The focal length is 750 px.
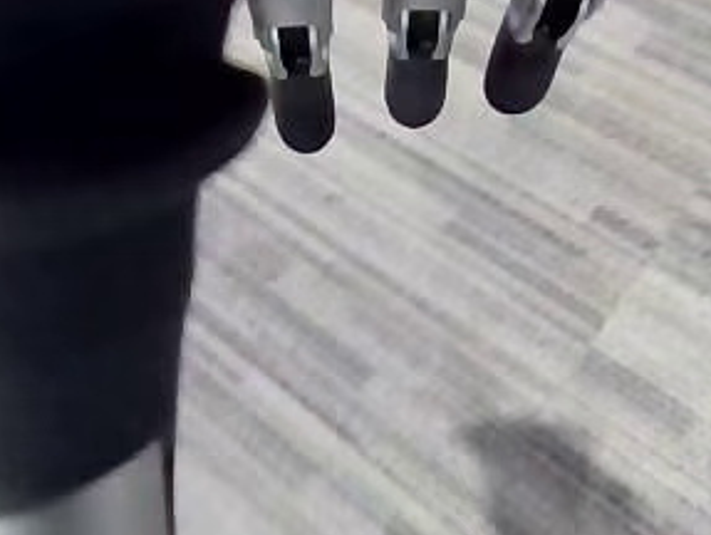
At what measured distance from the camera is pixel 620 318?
62.2cm

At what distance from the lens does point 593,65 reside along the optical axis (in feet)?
2.19

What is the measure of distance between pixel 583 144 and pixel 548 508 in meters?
0.31

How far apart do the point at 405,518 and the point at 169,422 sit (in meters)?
0.61

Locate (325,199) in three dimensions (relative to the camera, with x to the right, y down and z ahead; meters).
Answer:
(-0.030, -0.065, 0.724)

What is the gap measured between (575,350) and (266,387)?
0.931 feet

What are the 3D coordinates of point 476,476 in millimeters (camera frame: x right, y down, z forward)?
(102, 178, 634)

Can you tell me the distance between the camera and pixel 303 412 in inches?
27.29

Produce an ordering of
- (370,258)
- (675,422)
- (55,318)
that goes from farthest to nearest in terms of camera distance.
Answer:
1. (370,258)
2. (675,422)
3. (55,318)

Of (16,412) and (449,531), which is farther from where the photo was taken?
(449,531)

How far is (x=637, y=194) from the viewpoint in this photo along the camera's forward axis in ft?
2.08

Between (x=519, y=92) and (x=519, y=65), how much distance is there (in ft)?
0.04

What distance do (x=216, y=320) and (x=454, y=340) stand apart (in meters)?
0.24

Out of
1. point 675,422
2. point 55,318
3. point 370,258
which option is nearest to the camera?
point 55,318

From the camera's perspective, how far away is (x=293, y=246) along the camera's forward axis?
0.72 m

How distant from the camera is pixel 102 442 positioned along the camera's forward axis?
59 millimetres

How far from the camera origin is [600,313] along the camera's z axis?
2.059 ft

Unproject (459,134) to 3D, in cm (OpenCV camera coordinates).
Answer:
(9.4, -12.1, 69.4)

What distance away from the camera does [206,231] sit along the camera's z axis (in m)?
0.76

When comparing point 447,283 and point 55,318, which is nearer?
point 55,318

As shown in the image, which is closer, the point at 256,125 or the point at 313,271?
the point at 256,125

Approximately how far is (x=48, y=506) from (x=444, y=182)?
2.128ft

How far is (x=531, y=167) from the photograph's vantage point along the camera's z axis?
2.193 ft
